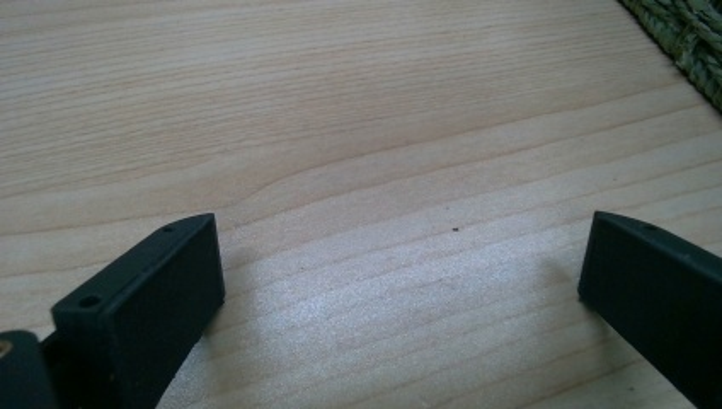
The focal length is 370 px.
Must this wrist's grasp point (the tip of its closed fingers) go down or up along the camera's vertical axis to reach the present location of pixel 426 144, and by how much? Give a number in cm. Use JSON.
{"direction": "up", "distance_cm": 2.8}

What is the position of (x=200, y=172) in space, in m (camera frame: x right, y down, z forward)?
(-0.053, -0.010, 0.121)

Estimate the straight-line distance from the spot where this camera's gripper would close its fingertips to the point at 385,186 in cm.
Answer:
1.5

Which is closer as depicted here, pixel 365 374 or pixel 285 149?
pixel 365 374

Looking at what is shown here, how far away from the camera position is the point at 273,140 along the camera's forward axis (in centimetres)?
12.6

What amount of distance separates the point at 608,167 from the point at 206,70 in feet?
0.481

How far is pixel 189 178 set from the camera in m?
0.120

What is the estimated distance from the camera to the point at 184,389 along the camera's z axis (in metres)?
0.096

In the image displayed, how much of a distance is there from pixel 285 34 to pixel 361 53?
1.25 inches

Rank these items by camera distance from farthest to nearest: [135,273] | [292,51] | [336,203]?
[292,51]
[336,203]
[135,273]

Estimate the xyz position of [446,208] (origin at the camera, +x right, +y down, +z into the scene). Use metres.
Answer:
(0.027, 0.001, 0.117)

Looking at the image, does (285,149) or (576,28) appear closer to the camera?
(285,149)

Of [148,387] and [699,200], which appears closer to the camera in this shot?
[148,387]

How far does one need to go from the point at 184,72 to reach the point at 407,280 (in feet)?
0.364

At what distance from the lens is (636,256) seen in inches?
2.94

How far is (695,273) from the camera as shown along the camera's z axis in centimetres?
6.3

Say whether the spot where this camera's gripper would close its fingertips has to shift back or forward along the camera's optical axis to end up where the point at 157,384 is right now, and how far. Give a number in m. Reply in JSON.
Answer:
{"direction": "back", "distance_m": 0.049}

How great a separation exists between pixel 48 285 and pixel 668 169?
19.8 cm

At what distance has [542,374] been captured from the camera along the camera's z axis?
3.87 inches

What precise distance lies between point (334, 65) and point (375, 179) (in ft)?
0.165

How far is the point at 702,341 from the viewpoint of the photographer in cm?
6.3

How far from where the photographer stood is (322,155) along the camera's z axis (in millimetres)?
124

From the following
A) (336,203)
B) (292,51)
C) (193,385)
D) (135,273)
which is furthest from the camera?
(292,51)

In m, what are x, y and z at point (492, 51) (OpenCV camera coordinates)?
(0.051, -0.059, 0.143)

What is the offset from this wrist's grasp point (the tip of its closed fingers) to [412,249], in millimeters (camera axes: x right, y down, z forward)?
(6, 6, -2)

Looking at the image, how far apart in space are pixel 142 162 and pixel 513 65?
13.8 cm

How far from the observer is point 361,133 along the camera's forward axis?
0.417 ft
